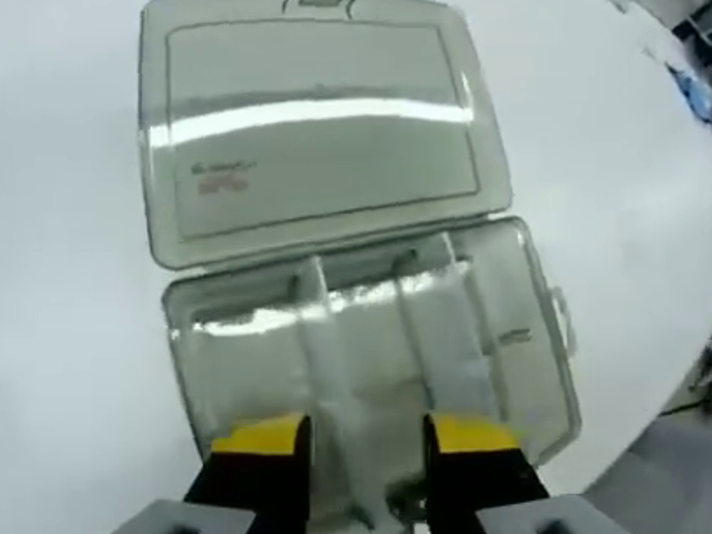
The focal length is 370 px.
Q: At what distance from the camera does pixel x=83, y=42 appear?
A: About 16.9 cm.
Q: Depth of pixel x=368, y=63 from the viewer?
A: About 15.8 cm.
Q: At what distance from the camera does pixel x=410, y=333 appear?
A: About 18.7 cm.
